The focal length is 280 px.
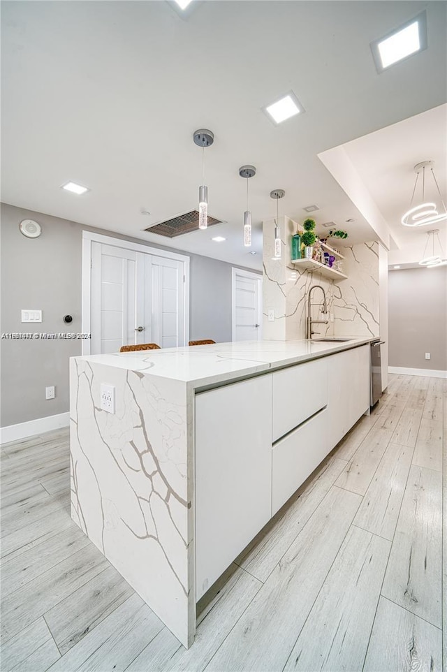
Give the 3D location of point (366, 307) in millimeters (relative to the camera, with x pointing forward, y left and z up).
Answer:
(3930, -2029, 412)

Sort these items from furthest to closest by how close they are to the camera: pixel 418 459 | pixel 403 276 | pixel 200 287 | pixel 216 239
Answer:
1. pixel 403 276
2. pixel 200 287
3. pixel 216 239
4. pixel 418 459

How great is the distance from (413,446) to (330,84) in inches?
106

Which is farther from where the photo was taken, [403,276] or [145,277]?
[403,276]

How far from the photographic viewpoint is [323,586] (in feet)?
3.74

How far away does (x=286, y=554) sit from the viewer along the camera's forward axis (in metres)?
1.30

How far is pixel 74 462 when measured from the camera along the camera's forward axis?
1445 mm

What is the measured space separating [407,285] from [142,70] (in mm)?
6270

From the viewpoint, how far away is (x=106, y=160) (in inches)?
76.6

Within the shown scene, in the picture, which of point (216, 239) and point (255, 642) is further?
point (216, 239)

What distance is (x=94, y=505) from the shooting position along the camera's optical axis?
133 centimetres

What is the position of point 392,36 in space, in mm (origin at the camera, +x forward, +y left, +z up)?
(1088, -666, 1177)

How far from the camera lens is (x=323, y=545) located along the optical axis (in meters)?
1.35

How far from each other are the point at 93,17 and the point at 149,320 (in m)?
3.04

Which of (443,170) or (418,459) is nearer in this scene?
(418,459)

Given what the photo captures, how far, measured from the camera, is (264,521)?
1.33 m

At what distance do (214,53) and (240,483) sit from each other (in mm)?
1817

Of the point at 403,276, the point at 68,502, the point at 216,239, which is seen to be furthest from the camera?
the point at 403,276

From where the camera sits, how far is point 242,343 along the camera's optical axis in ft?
8.41

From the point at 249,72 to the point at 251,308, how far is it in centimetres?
467

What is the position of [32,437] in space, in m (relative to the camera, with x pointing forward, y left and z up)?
(2.75, 1.90, -1.01)

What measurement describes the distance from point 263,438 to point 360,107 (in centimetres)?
176

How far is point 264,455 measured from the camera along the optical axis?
51.0 inches
